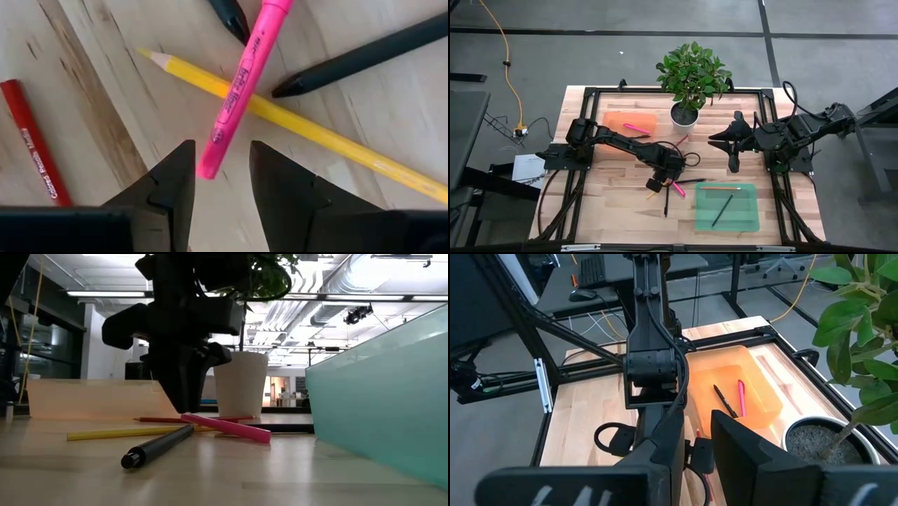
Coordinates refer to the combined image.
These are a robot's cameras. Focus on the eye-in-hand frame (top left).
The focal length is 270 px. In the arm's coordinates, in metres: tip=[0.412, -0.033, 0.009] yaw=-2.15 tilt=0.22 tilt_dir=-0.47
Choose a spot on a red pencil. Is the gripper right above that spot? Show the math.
Red pencil: at (31, 143)
Going straight down, the gripper lands at: (226, 150)
Gap right in the image ≈ -0.088 m
Gap up in the image ≈ 0.001 m
Image right, in the arm's axes = (cos(yaw), sin(yaw)) = (cos(-2.15), sin(-2.15)) = (-0.547, -0.837)
Image up, in the arm's axes = (-sin(yaw), cos(yaw)) = (0.837, -0.547)
Move = gap right × image right + gap up × image up = -0.088 × (-0.547, -0.837) + 0.001 × (0.837, -0.547) = (0.049, 0.073) m
Goal = tip + move = (0.412, -0.033) + (0.049, 0.073) = (0.461, 0.040) m
Length of the move = √(0.049² + 0.073²) = 0.088 m
Lined up (within 0.02 m)? 0.088 ≥ 0.02, so no
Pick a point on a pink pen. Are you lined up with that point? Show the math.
Pink pen: at (255, 53)
Going straight down, the gripper lands at: (226, 150)
Gap right in the image ≈ 0.012 m
Gap up in the image ≈ 0.040 m
Image right, in the arm's axes = (cos(yaw), sin(yaw)) = (cos(-2.15), sin(-2.15)) = (-0.547, -0.837)
Image up, in the arm's axes = (-sin(yaw), cos(yaw)) = (0.837, -0.547)
Move = gap right × image right + gap up × image up = 0.012 × (-0.547, -0.837) + 0.040 × (0.837, -0.547) = (0.027, -0.032) m
Goal = tip + move = (0.412, -0.033) + (0.027, -0.032) = (0.439, -0.065) m
Length of the move = √(0.027² + (-0.032)²) = 0.042 m
Lined up (within 0.02 m)? 0.042 ≥ 0.02, so no
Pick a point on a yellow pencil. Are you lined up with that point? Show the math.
Yellow pencil: at (311, 134)
Going straight down, the gripper lands at: (226, 150)
Gap right in the image ≈ 0.040 m
Gap up in the image ≈ 0.003 m
Image right, in the arm's axes = (cos(yaw), sin(yaw)) = (cos(-2.15), sin(-2.15)) = (-0.547, -0.837)
Image up, in the arm's axes = (-sin(yaw), cos(yaw)) = (0.837, -0.547)
Move = gap right × image right + gap up × image up = 0.040 × (-0.547, -0.837) + 0.003 × (0.837, -0.547) = (-0.019, -0.035) m
Goal = tip + move = (0.412, -0.033) + (-0.019, -0.035) = (0.393, -0.068) m
Length of the move = √((-0.019)² + (-0.035)²) = 0.040 m
Lined up (within 0.02 m)? 0.040 ≥ 0.02, so no
